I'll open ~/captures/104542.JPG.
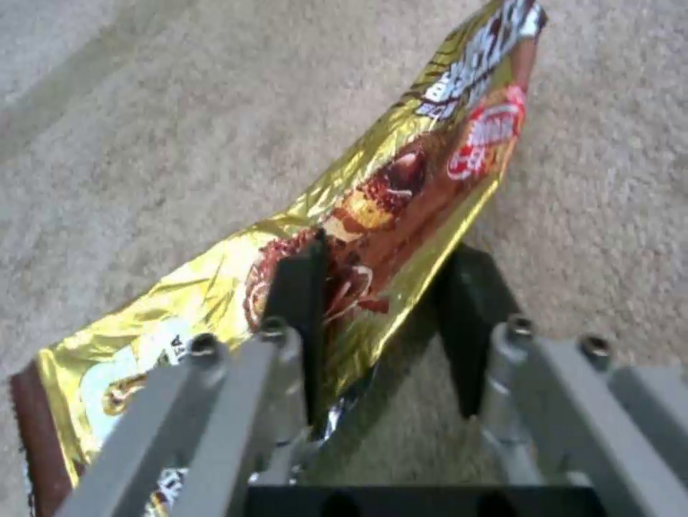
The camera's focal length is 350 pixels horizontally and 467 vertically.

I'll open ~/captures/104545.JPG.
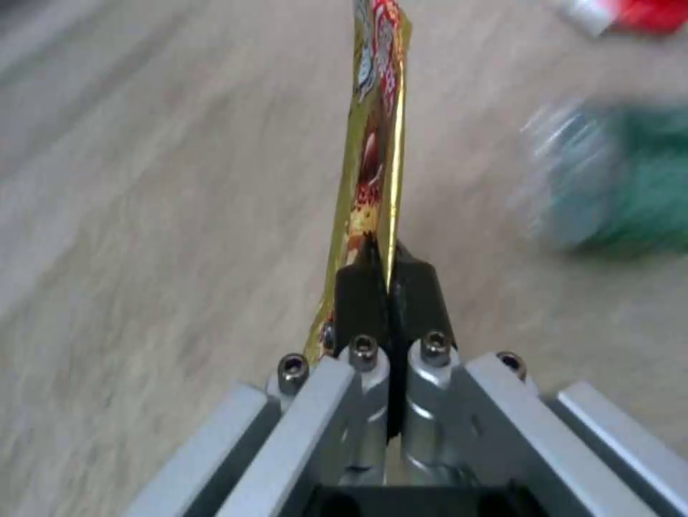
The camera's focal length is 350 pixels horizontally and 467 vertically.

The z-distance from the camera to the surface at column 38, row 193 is 13 inches.
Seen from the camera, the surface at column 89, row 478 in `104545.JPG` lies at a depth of 8 inches.
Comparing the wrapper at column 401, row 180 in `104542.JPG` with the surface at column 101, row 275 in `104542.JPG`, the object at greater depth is the surface at column 101, row 275 in `104542.JPG`.
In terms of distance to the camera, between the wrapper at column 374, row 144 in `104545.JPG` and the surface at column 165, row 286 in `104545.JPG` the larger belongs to the surface at column 165, row 286 in `104545.JPG`.
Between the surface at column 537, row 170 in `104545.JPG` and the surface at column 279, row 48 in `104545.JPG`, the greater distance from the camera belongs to the surface at column 279, row 48 in `104545.JPG`.
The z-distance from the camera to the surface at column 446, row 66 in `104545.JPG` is 12 inches.
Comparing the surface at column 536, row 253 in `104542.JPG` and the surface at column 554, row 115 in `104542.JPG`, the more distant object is the surface at column 554, row 115 in `104542.JPG`.
